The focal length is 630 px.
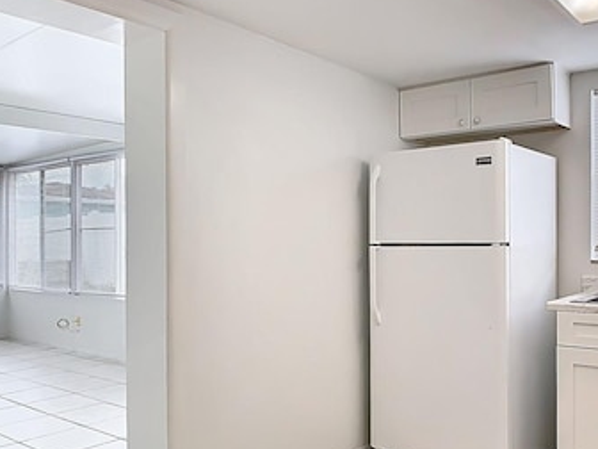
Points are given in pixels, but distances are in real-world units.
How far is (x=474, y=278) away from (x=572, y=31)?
4.01 feet

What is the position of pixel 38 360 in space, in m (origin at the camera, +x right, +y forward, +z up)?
(-2.72, 6.63, -1.44)

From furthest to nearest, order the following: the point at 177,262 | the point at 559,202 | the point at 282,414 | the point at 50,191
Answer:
1. the point at 50,191
2. the point at 559,202
3. the point at 282,414
4. the point at 177,262

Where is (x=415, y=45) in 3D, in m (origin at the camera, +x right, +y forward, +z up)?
(0.57, 3.05, 0.86)

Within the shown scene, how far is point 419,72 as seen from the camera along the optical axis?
3518 mm

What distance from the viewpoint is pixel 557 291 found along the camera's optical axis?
3.60m

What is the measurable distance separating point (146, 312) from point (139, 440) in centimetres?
54

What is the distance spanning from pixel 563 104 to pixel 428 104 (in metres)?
0.76

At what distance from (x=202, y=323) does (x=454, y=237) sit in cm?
135

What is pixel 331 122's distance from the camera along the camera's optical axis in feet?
11.0

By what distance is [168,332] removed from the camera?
2.49 m

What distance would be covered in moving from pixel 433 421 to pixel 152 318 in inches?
62.6

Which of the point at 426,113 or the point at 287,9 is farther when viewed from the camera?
the point at 426,113

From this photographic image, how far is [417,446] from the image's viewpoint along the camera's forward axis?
3247 mm

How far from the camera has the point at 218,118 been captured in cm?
274

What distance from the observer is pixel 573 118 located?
3.58 m

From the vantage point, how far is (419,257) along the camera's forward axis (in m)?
3.27

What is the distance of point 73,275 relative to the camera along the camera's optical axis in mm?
7009

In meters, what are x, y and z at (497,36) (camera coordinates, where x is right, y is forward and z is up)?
(0.92, 2.90, 0.86)

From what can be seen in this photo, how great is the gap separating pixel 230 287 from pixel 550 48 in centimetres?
195

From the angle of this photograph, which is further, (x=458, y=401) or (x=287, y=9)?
(x=458, y=401)

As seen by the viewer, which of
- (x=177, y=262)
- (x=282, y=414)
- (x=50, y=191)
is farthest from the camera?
(x=50, y=191)
